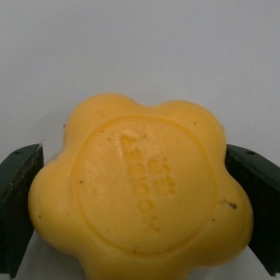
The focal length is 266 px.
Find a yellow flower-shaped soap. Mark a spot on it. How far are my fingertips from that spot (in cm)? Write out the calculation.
Where the fingertips would meet: at (126, 164), depth ≈ 11.4 cm
Yellow flower-shaped soap: at (141, 198), depth ≈ 6.4 cm
Ahead = object depth − fingertip depth = 6.4 − 11.4 = -5.0 cm
Right of the fingertips ≈ -0.1 cm
Down from the fingertips ≈ 0.5 cm
Distance = √(ahead² + right² + down²) = √((-5.0)² + (-0.1)² + 0.5²) = 5.0 cm
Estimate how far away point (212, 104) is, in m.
0.122
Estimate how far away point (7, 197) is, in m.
0.067
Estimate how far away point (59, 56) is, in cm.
12.8
